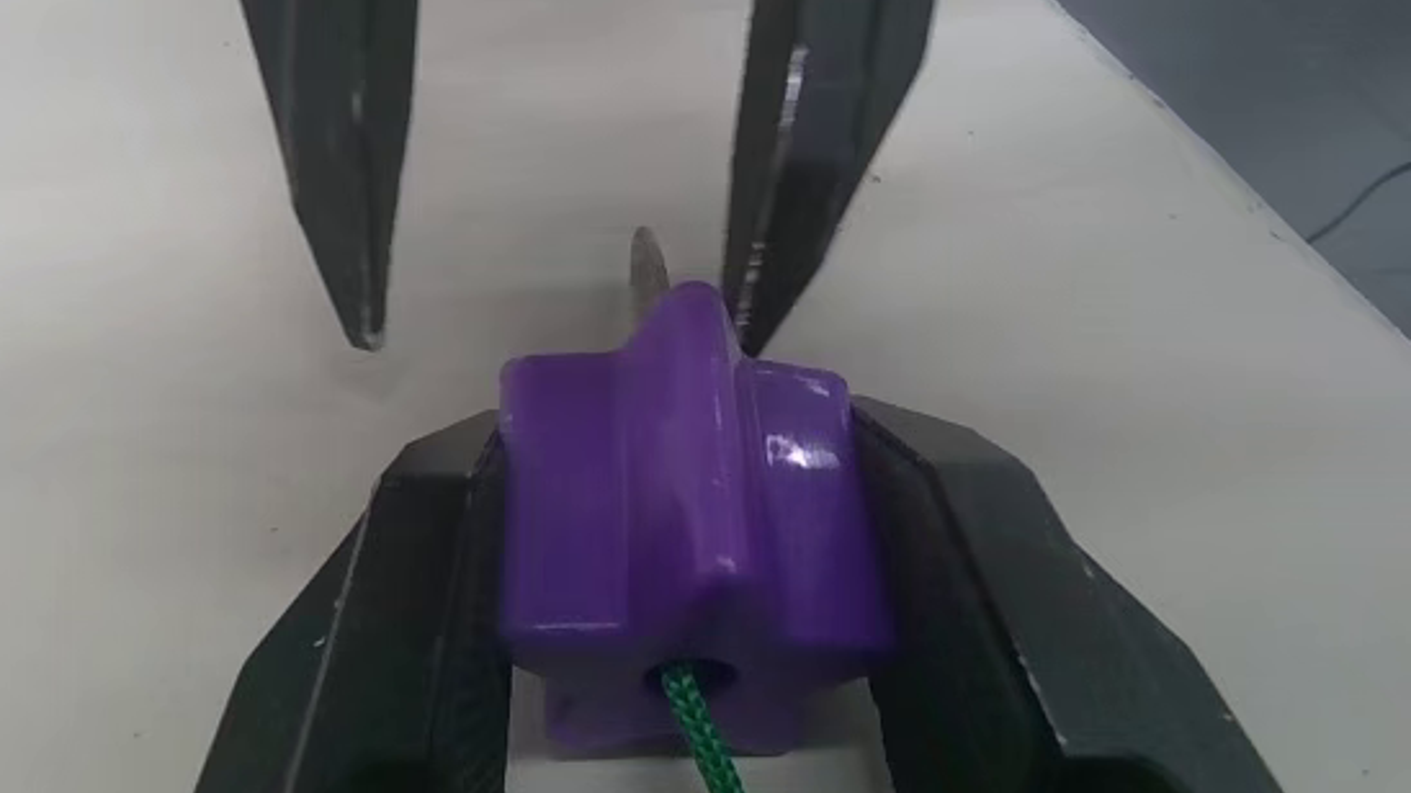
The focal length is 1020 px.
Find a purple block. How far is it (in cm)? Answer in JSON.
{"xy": [691, 531], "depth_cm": 7.2}
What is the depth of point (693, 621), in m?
0.073
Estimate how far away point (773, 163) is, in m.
0.099
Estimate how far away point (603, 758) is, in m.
0.092
